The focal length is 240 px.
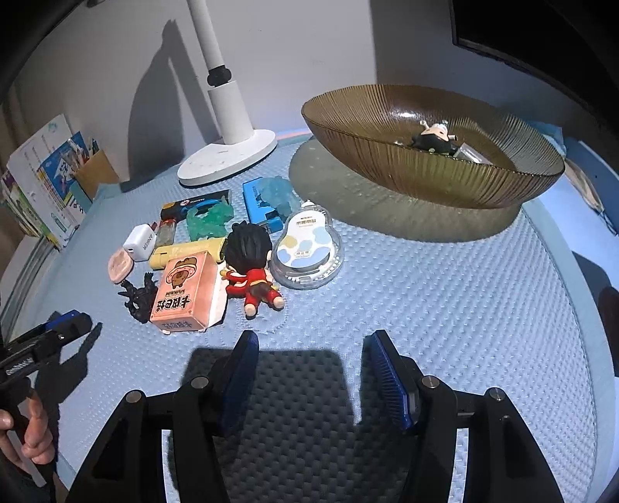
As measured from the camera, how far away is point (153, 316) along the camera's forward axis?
13.7 cm

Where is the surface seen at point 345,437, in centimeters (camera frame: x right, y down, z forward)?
(1.6, 8.0, 9.7)

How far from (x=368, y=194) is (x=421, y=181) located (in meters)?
0.079

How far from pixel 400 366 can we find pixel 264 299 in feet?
0.303

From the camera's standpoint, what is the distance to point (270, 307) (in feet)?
0.490

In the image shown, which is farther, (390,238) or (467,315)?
(390,238)

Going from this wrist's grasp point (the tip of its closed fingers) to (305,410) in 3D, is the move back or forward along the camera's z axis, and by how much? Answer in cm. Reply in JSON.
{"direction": "back", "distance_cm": 2.1}

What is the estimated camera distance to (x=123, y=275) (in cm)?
19.0

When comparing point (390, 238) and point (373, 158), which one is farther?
point (390, 238)

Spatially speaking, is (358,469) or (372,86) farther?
(372,86)

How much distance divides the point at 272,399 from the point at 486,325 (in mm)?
131

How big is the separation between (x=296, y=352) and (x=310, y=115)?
210 millimetres

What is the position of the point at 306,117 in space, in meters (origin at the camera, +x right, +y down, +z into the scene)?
(-0.005, -0.128, 0.165)

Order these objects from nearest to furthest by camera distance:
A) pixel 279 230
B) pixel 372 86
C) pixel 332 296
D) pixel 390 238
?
pixel 332 296
pixel 390 238
pixel 279 230
pixel 372 86

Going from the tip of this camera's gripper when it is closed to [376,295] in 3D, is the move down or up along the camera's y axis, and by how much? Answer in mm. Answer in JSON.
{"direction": "up", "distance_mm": 23}

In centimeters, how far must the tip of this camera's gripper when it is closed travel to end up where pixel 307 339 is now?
0.5

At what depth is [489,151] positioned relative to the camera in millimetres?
215

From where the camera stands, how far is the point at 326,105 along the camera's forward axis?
0.229m

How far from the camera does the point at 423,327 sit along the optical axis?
0.124 meters

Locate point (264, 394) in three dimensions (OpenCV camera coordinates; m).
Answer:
(-0.026, 0.066, 0.117)

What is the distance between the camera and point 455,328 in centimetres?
11.9

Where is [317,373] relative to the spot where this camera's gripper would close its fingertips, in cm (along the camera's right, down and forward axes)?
(0.2, 1.6, -0.9)

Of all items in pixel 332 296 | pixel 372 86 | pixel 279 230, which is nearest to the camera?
pixel 332 296

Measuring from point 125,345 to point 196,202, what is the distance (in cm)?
15.6

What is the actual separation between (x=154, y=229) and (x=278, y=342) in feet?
0.655

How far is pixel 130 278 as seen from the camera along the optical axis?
19.4 centimetres

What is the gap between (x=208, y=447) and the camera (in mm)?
47
